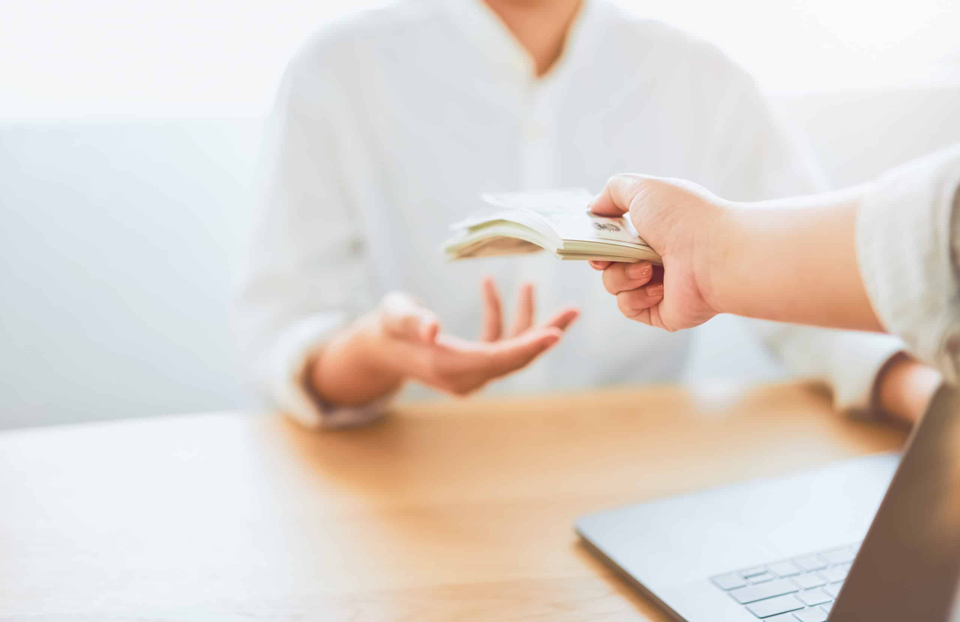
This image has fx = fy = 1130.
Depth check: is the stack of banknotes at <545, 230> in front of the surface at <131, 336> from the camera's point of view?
Yes
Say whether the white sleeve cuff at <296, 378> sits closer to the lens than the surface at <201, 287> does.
Yes
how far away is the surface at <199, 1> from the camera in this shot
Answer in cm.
It's 139.8 cm away.
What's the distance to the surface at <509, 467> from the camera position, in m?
Estimated at 0.928 m.
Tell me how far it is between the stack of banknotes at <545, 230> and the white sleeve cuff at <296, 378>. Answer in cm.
Approximately 41.5 cm.
